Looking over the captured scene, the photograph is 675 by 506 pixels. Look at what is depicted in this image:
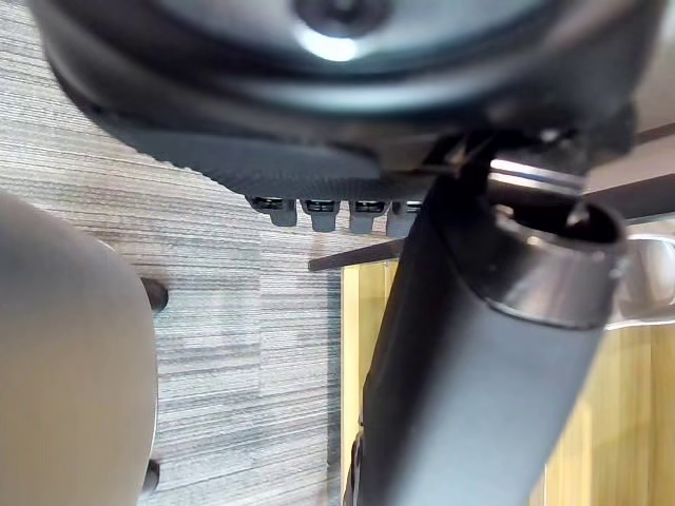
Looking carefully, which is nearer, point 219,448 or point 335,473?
point 219,448

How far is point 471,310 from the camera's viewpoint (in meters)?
0.04

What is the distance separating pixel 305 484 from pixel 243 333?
0.33 meters

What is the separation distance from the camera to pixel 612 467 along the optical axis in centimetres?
31.0

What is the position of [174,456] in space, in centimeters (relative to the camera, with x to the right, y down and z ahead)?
(-29.2, 30.9, 51.6)

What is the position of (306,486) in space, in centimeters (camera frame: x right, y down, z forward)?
(-9.1, 43.4, 62.8)

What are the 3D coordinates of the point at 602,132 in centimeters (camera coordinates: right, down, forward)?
(3.6, -2.0, 4.5)

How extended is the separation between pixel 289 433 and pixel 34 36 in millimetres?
753

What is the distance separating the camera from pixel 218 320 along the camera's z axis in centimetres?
55.1

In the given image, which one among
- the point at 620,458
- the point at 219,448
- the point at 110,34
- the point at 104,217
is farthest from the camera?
the point at 219,448

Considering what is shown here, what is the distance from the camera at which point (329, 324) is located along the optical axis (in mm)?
657

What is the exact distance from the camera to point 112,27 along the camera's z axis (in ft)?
0.13

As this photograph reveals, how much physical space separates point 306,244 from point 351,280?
13.6cm

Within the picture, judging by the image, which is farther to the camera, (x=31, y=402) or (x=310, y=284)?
(x=310, y=284)

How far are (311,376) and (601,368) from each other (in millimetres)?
480

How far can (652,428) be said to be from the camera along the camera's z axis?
355 millimetres

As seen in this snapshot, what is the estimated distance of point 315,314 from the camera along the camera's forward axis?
641 mm

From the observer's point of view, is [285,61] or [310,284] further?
[310,284]

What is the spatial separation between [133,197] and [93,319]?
1.319ft

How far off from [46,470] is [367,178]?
17.5cm

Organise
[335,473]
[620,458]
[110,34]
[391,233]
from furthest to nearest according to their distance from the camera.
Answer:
[335,473], [620,458], [391,233], [110,34]

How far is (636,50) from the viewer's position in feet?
0.12

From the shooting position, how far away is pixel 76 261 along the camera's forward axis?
0.17 metres
